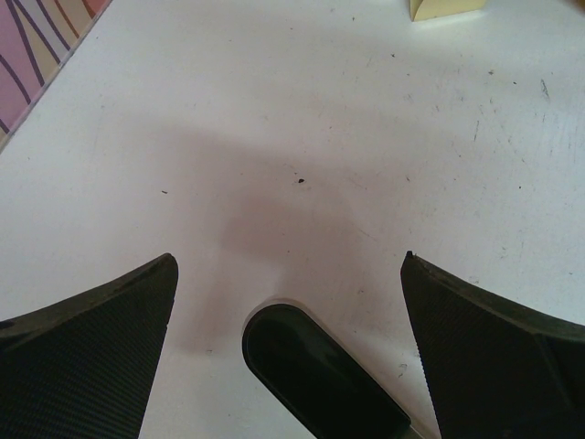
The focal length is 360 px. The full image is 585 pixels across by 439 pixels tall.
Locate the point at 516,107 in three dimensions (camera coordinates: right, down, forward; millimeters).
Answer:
(141, -70, 223)

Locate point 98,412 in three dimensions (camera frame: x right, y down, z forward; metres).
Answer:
(-0.048, 0.048, 0.088)

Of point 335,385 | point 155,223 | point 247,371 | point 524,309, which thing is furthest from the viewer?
point 155,223

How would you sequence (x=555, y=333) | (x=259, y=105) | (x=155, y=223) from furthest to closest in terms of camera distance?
(x=259, y=105) > (x=155, y=223) > (x=555, y=333)

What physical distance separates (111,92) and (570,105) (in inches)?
11.61

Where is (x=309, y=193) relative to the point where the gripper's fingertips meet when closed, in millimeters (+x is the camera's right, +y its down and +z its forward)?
(11, -33, 57)

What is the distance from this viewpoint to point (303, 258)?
0.194m

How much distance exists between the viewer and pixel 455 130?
8.60 inches

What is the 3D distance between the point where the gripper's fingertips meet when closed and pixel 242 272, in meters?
0.051

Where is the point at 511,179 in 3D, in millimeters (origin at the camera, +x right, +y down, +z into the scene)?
(127, -23, 206)

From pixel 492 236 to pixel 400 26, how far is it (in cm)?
15.7

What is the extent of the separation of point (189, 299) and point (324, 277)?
0.236 ft

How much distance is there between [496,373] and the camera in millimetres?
82

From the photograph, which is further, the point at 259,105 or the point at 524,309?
the point at 259,105

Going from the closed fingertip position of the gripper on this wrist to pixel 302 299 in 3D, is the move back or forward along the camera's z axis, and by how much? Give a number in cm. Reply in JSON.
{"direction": "forward", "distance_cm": 3.7}

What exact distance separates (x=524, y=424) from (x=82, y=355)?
9.8 centimetres

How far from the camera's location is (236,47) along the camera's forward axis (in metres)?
0.246

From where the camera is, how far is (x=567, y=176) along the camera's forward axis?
0.206m

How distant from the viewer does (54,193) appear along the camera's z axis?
0.212 meters

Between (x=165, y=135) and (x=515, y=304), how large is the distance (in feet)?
0.666

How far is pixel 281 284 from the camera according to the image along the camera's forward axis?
18.9 cm

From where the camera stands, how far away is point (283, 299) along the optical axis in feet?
0.610

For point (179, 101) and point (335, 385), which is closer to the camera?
point (335, 385)

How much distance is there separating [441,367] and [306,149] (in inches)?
5.62

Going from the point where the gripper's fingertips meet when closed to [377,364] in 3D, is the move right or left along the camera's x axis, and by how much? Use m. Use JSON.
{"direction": "right", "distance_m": 0.043}

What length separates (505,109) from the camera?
22.3 cm
